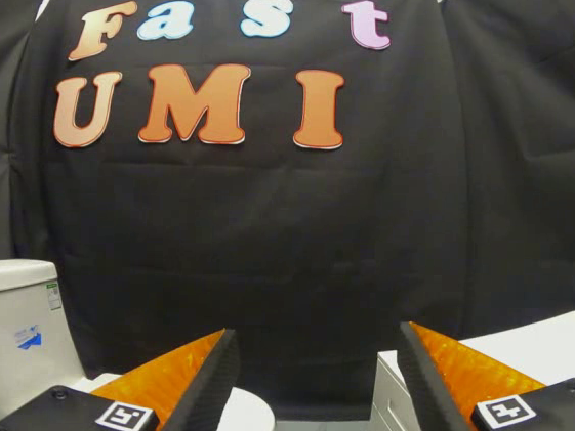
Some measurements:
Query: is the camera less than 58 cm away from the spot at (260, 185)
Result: no
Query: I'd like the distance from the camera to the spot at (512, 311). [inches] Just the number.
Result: 39.8
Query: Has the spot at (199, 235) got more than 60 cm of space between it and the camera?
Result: yes
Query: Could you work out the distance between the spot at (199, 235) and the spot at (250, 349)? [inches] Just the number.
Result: 20.8
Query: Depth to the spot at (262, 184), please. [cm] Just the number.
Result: 118.5
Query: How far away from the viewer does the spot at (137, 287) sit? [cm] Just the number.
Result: 117.1
